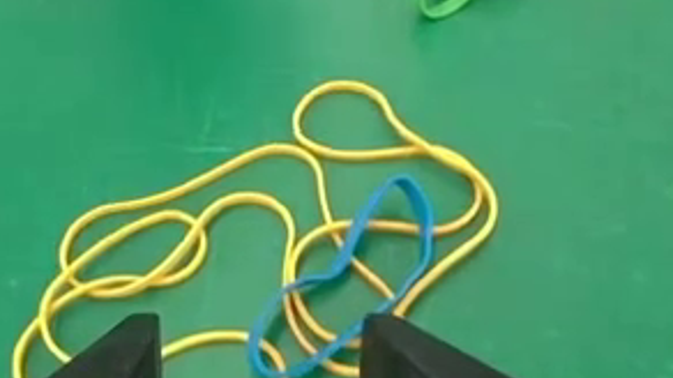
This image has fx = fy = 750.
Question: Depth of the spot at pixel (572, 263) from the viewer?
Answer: ~23.3 cm

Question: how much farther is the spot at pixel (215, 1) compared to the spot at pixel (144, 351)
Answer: ~22.4 cm

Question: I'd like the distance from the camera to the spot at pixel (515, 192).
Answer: ~24.9 cm

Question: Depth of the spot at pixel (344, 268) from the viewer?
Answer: ~22.5 cm

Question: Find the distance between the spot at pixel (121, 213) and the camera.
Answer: ~24.5 cm

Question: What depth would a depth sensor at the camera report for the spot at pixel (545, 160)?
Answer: ~25.6 cm

